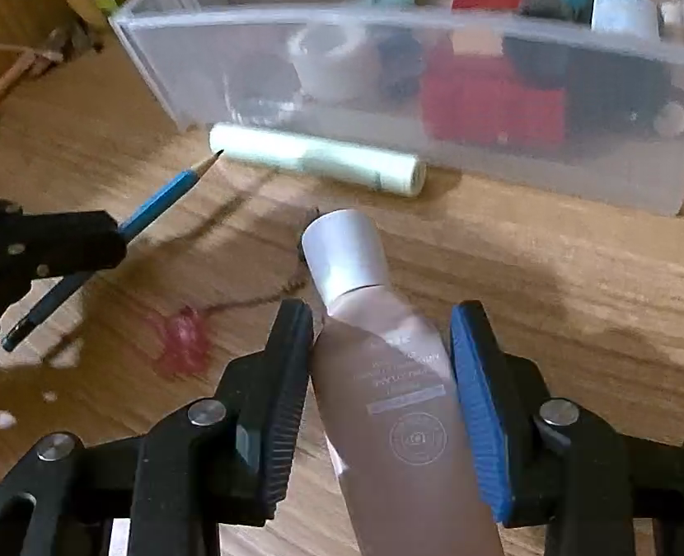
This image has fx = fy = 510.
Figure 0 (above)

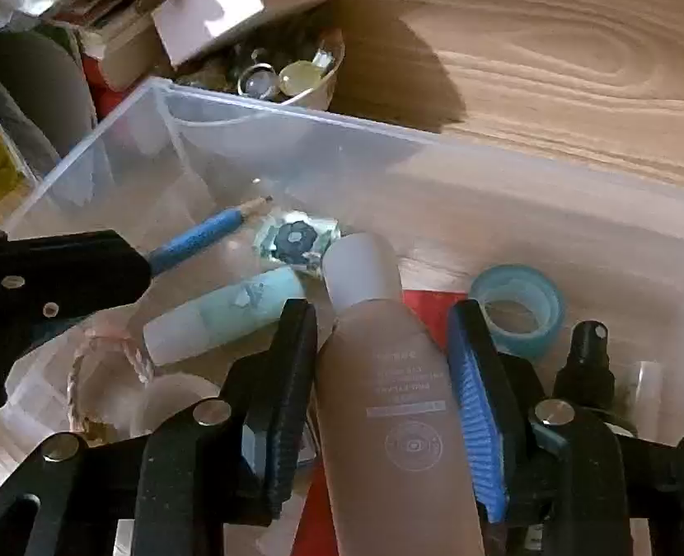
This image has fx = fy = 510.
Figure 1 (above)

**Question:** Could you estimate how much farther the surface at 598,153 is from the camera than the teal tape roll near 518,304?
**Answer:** 0.066 m.

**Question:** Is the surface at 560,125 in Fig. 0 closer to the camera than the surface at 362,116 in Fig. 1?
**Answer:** Yes.

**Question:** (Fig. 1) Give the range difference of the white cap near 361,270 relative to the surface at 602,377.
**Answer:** -0.027 m.

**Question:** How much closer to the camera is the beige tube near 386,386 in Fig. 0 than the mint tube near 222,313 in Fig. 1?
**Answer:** 0.102 m.

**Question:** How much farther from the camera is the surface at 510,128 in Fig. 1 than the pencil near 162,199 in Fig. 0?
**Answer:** 0.062 m.

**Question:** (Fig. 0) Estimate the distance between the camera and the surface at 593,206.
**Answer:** 0.170 m.

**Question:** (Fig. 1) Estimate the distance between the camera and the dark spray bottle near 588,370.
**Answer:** 0.159 m.

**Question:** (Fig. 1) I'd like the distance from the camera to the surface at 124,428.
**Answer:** 0.198 m.

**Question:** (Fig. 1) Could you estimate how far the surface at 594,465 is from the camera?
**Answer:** 0.067 m.

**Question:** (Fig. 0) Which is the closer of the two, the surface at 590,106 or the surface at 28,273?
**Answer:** The surface at 590,106.

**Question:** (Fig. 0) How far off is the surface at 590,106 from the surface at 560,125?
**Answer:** 0.015 m.

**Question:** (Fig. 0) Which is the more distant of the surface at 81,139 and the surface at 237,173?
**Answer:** The surface at 81,139.

